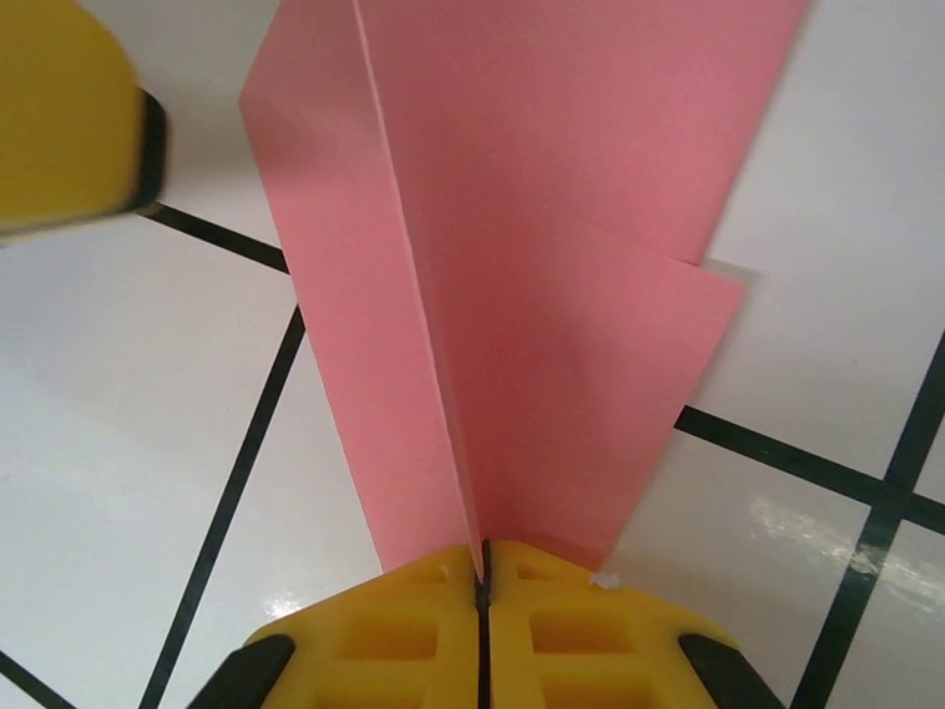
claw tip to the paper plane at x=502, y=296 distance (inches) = 1.8
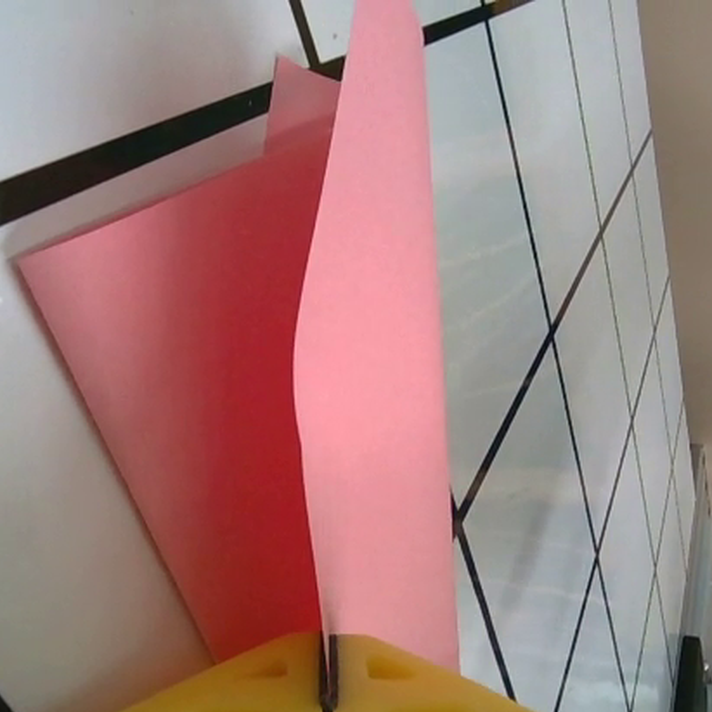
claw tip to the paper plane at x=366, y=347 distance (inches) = 1.9
